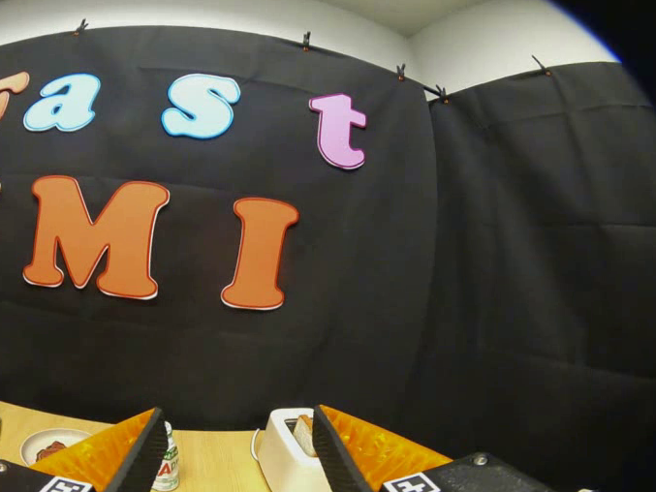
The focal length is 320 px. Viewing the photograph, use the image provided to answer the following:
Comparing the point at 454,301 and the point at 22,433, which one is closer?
the point at 22,433

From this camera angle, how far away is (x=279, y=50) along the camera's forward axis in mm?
818

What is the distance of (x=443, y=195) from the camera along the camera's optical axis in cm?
108.0

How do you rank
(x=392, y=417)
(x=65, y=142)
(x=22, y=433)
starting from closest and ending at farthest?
1. (x=22, y=433)
2. (x=65, y=142)
3. (x=392, y=417)

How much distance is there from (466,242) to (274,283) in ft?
2.116

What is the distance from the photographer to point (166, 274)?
0.660m

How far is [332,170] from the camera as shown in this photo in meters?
0.859

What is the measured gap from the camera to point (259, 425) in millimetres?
759

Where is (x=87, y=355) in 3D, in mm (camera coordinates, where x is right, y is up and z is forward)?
(-591, -314, 566)

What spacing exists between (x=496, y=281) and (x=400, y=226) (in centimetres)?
36.2

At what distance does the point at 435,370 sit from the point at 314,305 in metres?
0.473

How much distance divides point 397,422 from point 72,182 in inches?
49.74

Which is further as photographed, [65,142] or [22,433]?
[65,142]

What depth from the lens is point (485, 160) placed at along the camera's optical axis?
990mm

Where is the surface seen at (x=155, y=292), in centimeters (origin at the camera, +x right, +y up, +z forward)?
(-40.4, -12.1, 64.8)

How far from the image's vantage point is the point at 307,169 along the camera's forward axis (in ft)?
2.707

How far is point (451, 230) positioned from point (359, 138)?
456mm

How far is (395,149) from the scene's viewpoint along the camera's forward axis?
981mm

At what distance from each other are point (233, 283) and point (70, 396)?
0.606 metres

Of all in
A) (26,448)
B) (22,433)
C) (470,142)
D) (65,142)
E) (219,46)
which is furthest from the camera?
(470,142)

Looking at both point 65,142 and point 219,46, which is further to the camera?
point 219,46

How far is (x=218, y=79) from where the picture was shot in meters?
0.725

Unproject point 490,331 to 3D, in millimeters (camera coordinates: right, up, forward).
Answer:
(506, -260, 810)
